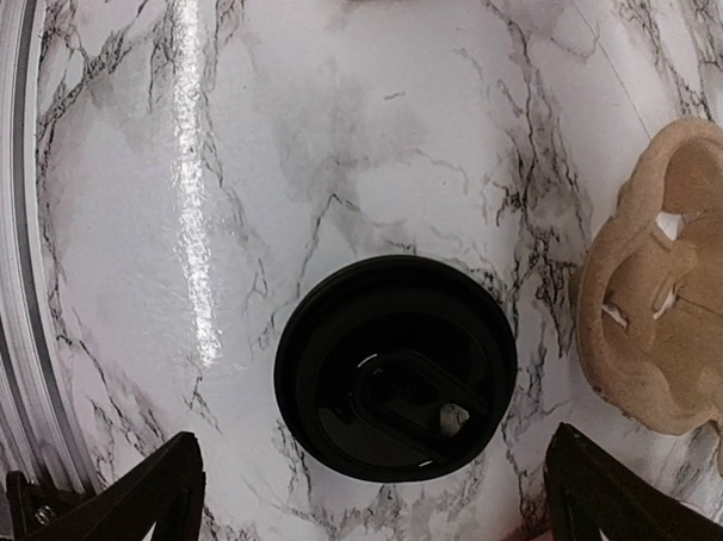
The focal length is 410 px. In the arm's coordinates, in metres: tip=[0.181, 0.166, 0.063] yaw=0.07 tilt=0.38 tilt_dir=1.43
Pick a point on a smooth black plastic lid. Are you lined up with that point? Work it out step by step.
Smooth black plastic lid: at (396, 359)
Where the gripper would land: (366, 404)
Offset right in the picture ≈ 0.010 m
Offset up in the picture ≈ 0.016 m
Picture right, in the arm's axes = (cos(yaw), sin(yaw)) = (cos(0.07), sin(0.07)) = (0.998, 0.070)
Picture up, in the arm's axes = (-sin(yaw), cos(yaw)) = (-0.070, 0.998)
Move = offset right × picture right + offset up × picture up = 0.010 × (0.998, 0.070) + 0.016 × (-0.070, 0.998) = (0.009, 0.017) m
New position = tip + move = (0.181, 0.166) + (0.009, 0.017) = (0.190, 0.183) m
Distance to move = √(0.009² + 0.017²) = 0.019 m
Lined up (within 0.02 m)? 0.019 < 0.02, so yes
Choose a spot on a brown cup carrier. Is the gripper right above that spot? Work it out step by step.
Brown cup carrier: at (669, 309)
Where the gripper would land: (366, 404)
Offset right in the picture ≈ 0.138 m
Offset up in the picture ≈ 0.020 m
Picture right, in the arm's axes = (cos(yaw), sin(yaw)) = (cos(0.07), sin(0.07)) = (0.998, 0.070)
Picture up, in the arm's axes = (-sin(yaw), cos(yaw)) = (-0.070, 0.998)
Move = offset right × picture right + offset up × picture up = 0.138 × (0.998, 0.070) + 0.020 × (-0.070, 0.998) = (0.136, 0.030) m
New position = tip + move = (0.181, 0.166) + (0.136, 0.030) = (0.317, 0.196) m
Distance to move = √(0.136² + 0.030²) = 0.139 m
Lined up (within 0.02 m)? 0.139 ≥ 0.02, so no
